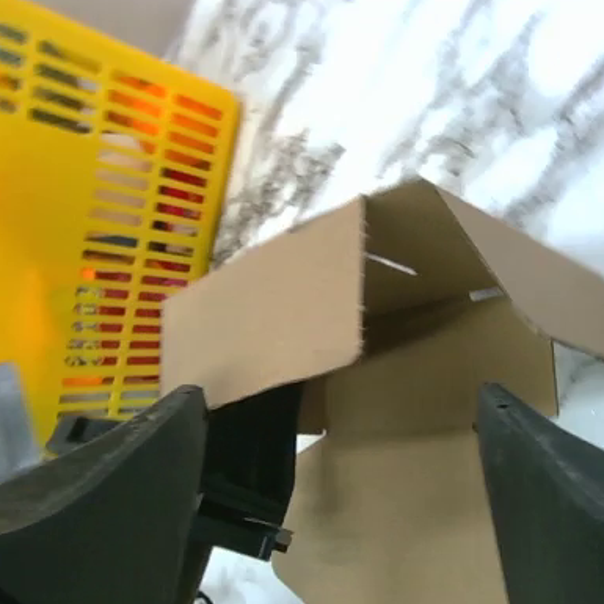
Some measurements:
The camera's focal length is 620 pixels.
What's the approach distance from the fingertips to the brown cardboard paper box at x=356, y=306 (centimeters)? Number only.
4.1
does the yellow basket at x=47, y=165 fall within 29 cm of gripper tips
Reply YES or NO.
NO
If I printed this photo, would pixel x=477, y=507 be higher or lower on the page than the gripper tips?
lower
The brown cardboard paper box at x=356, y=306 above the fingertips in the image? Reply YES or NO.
YES
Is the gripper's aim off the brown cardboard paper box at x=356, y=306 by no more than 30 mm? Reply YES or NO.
YES
